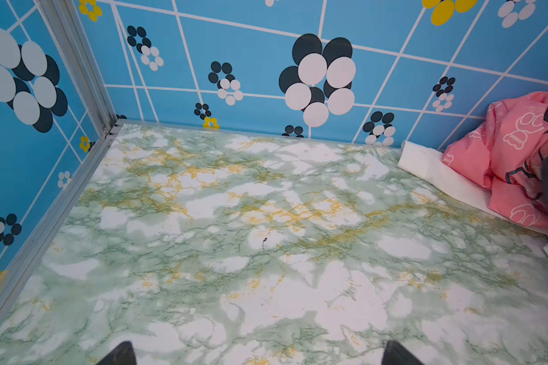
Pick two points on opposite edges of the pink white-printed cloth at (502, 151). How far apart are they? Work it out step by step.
Actual size ≈ 20.9 cm
Endpoints: (502, 100), (502, 215)
Size in the image = 215 - 100 = 115 px
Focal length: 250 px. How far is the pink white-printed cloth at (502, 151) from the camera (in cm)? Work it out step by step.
Distance = focal length × actual size / size in the image = 250 × 20.9 / 115 = 45.4 cm
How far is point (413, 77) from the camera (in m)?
0.497
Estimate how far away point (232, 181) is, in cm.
46.8
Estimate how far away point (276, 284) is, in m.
0.359
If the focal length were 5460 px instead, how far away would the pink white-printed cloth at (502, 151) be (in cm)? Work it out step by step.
Distance = focal length × actual size / size in the image = 5460 × 20.9 / 115 = 992.3 cm
